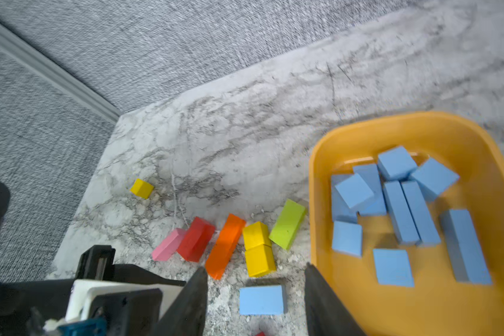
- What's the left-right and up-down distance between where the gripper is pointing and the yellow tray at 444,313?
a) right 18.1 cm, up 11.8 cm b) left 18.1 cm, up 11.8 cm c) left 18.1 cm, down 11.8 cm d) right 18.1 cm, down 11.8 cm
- d)
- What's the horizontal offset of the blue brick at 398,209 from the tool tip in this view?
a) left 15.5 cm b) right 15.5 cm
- b)
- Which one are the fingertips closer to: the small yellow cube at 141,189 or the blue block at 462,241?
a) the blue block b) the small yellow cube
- a)
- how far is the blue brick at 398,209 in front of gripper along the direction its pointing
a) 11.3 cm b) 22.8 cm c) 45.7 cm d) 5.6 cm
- a)
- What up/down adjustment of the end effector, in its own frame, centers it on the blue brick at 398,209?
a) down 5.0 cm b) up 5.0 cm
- a)
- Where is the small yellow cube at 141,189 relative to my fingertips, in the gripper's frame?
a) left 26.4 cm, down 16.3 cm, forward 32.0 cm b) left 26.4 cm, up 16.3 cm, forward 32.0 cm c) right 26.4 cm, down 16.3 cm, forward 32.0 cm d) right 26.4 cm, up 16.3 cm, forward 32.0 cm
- a)
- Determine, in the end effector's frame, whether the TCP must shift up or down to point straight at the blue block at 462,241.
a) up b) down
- b)
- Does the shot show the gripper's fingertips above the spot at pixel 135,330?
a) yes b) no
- a)
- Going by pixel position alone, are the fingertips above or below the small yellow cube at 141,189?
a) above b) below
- b)
